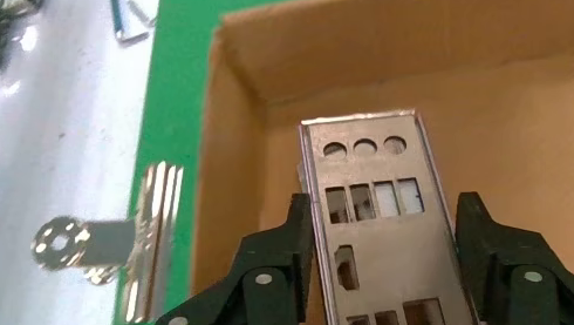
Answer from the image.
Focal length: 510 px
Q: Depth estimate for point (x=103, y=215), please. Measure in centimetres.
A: 40 centimetres.
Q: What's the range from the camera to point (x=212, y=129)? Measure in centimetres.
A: Estimated at 21 centimetres.
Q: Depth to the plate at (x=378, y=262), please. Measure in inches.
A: The plate at (x=378, y=262) sits about 6 inches away.
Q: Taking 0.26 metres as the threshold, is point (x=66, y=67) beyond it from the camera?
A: Yes
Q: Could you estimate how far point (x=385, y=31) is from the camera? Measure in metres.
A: Depth: 0.21 metres.
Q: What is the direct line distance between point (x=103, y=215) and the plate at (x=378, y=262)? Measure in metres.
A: Looks like 0.30 metres.
